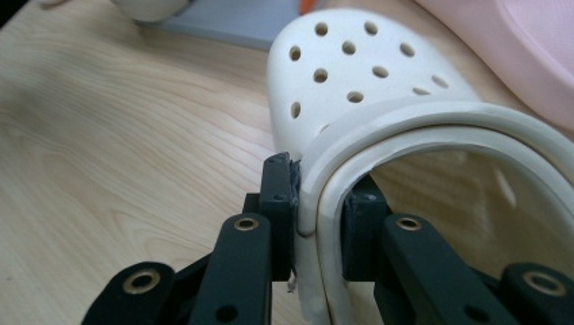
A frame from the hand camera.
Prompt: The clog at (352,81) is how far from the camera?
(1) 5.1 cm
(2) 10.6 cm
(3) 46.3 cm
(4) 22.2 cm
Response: (2)

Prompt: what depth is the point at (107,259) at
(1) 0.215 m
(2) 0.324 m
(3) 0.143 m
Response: (1)

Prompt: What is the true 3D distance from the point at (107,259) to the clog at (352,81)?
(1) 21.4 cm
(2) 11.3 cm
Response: (1)

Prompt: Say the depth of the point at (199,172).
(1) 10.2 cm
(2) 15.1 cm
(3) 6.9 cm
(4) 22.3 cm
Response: (4)

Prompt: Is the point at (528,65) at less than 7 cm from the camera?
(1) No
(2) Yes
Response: (1)

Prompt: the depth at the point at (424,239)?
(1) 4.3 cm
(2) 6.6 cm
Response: (2)

